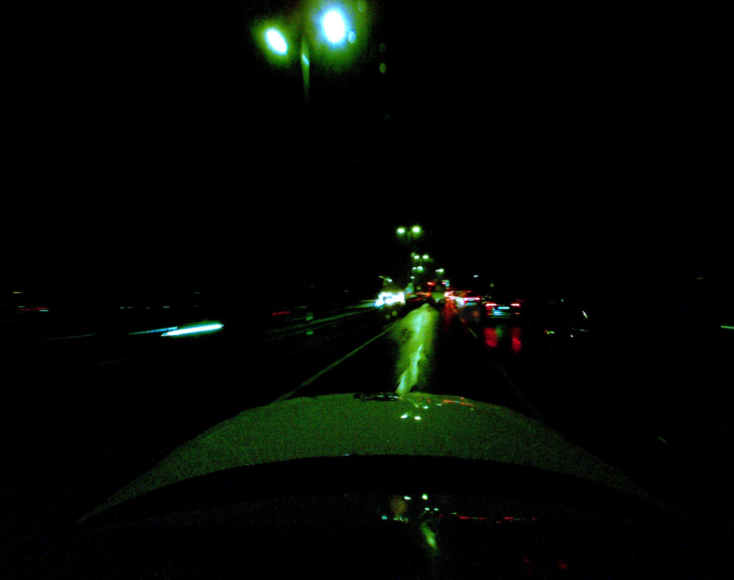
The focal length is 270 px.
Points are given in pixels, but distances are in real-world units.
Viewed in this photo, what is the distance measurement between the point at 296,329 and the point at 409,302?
2729 centimetres

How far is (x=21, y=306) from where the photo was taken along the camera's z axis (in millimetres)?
21084

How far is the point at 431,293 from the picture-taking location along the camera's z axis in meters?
35.1

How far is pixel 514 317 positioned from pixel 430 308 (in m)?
20.0

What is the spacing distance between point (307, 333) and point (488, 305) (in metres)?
9.83

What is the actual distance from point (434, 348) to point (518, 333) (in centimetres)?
442

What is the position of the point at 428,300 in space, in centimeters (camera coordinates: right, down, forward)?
(722, 153, 3522)

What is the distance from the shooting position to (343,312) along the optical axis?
11.5 metres

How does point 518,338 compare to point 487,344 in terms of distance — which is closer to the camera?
point 487,344

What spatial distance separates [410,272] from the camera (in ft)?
122

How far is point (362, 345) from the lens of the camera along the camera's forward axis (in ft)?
26.4

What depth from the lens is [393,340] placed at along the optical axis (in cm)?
867

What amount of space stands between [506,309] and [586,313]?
33.9 feet

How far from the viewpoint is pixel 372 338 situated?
9.45 metres

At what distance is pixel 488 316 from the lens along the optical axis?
49.1 feet

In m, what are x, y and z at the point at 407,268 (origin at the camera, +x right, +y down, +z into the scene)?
(4.85, -2.62, 37.44)

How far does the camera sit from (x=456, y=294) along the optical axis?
41.9 metres

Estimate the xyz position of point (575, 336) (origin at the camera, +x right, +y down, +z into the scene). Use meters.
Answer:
(3.20, 0.74, 4.31)

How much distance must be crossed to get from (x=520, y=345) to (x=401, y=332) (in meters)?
4.30
